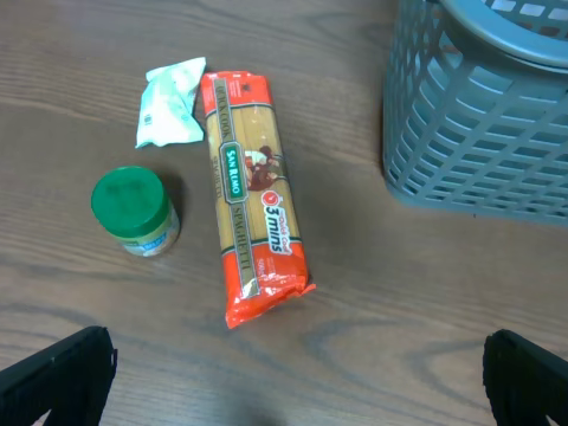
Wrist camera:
[request] i need the depth for the surface at (x=301, y=215)
Answer in inches. Round it. Spell it out.
[reply] Eighteen inches.
[request] Does the camera see the surface at (x=225, y=347) at a greater distance than the surface at (x=108, y=135)?
[reply] No.
[request] I want to know how far the surface at (x=350, y=282) is from the camera. Answer in inches. Round it. Spell it out.
[reply] Seventeen inches.
[request] From the surface at (x=350, y=282), how far is the surface at (x=225, y=347), in inches? Round it. Spell it out.
[reply] Six inches.
[request] need distance the surface at (x=301, y=215) to the surface at (x=108, y=135)
Answer in inches. Round it. Spell it out.
[reply] Ten inches.
[request] Please tell me whether the surface at (x=240, y=95) or the surface at (x=459, y=194) is farther from the camera.
[reply] The surface at (x=240, y=95).
[request] How far is the surface at (x=14, y=202) from where the picture was taken, in inches? Round it. Spell it out.
[reply] Seventeen inches.
